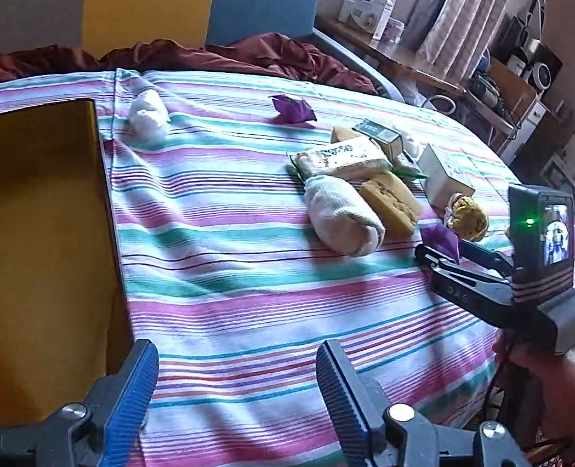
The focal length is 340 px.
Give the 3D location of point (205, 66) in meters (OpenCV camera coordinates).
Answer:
(-0.127, -0.284, 0.505)

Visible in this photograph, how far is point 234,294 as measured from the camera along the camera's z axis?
22.8 centimetres

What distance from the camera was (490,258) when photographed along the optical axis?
12.10 inches

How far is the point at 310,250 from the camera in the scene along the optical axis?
28.1 cm

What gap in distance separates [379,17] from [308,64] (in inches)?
28.47

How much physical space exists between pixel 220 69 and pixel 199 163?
29.6 cm

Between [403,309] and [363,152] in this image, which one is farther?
[363,152]

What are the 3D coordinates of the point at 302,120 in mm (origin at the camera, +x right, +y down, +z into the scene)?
(24, -157, 452)

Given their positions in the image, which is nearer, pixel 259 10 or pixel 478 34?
pixel 259 10

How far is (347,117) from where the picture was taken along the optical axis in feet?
1.754

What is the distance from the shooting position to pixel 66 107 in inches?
9.59

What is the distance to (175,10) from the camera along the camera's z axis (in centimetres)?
78.8

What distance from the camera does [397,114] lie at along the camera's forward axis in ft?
2.136

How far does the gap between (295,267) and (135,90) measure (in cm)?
32.1

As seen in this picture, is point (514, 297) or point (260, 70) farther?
point (260, 70)

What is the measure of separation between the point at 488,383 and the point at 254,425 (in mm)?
236

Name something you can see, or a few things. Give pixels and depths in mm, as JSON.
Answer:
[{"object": "striped cloth", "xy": [244, 312], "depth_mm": 221}]

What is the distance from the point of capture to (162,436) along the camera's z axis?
148 millimetres
